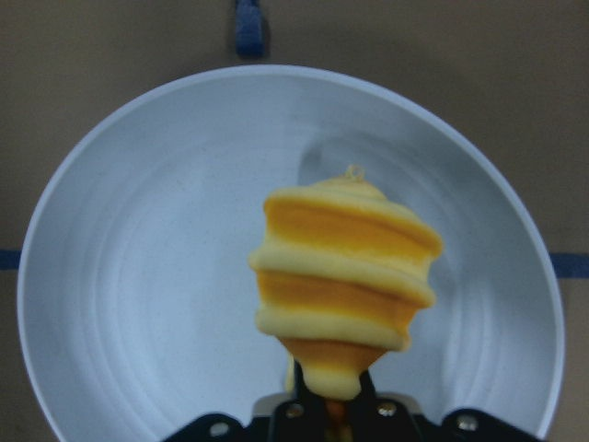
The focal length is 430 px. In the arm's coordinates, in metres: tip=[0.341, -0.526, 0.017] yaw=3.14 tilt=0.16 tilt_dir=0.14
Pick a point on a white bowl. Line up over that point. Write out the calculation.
White bowl: at (142, 341)
Spot straight below the gripper: (332, 349)
Offset right in the image: about -0.085 m
Offset up in the image: about 0.001 m
Image right, in the arm's axes = (cos(yaw), sin(yaw)) = (cos(3.14), sin(3.14)) = (-1.000, 0.002)
Image up, in the arm's axes = (-sin(yaw), cos(yaw)) = (-0.002, -1.000)
Move = offset right * image right + offset up * image up = -0.085 * (-1.000, 0.002) + 0.001 * (-0.002, -1.000) = (0.085, -0.001) m
Goal = tip + move = (0.341, -0.526) + (0.085, -0.001) = (0.426, -0.527) m
Length of the move = sqrt(0.085^2 + (-0.001)^2) = 0.085 m
Lined up already (within 0.02 m)? 0.085 >= 0.02, so no
